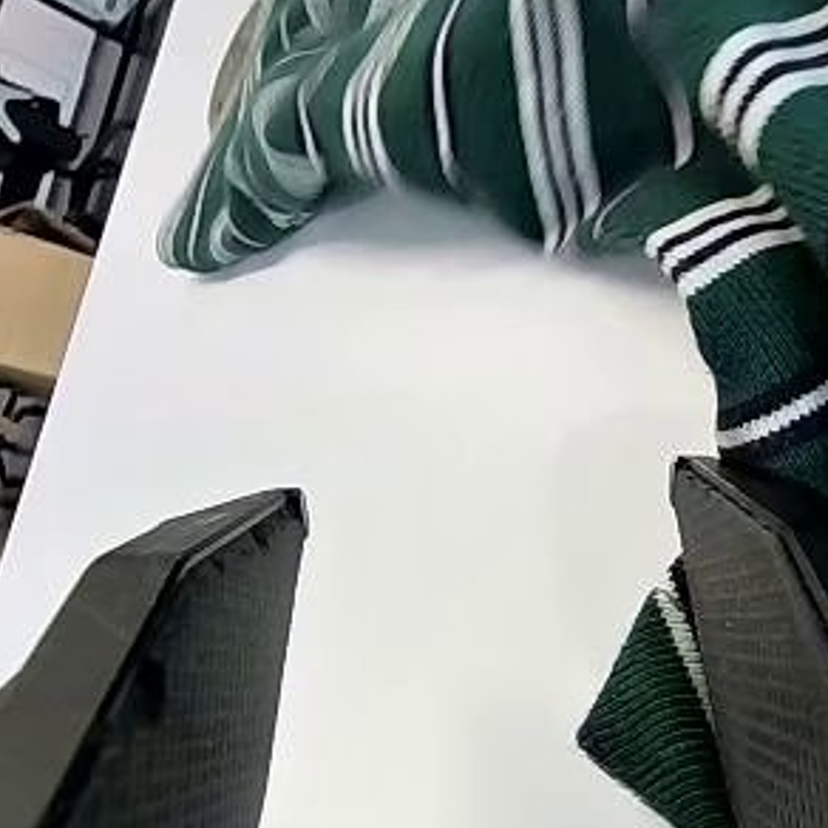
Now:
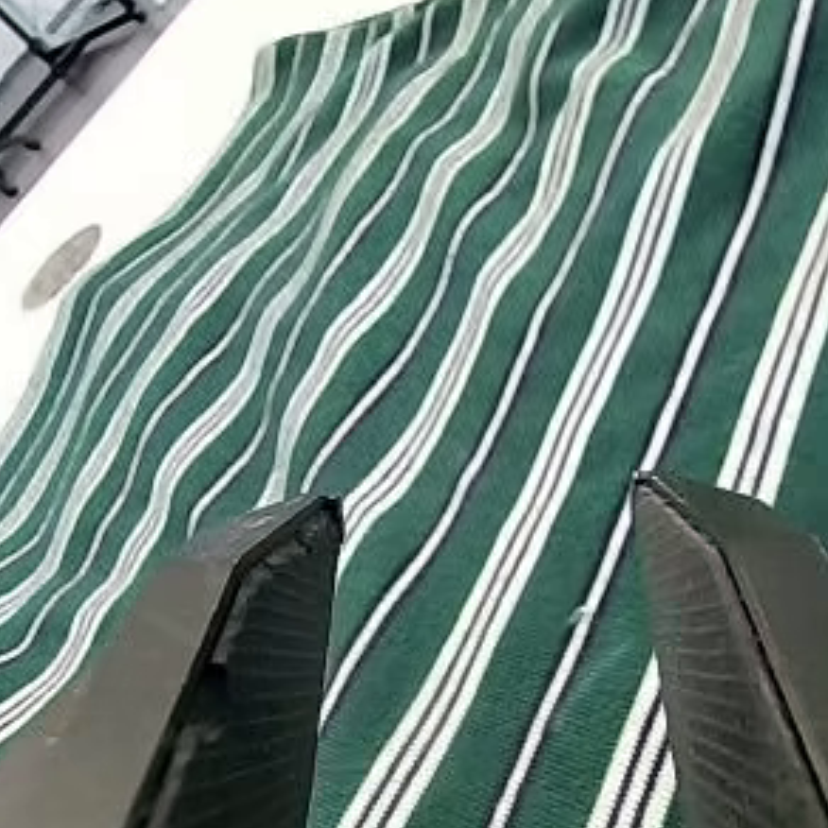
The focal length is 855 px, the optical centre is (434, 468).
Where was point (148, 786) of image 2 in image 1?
on the gripper
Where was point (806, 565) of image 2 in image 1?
on the gripper
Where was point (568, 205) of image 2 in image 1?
out of view
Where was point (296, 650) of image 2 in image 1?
on the gripper
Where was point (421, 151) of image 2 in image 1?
out of view
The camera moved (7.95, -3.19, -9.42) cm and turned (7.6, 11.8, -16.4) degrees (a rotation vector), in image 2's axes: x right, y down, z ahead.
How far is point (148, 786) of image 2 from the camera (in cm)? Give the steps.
Same point in image 1: it moves with the camera, so can't triangulate
Estimated depth ≈ 5.7 cm
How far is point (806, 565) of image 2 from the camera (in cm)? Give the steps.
Same point in image 1: it moves with the camera, so can't triangulate
Estimated depth ≈ 7.1 cm
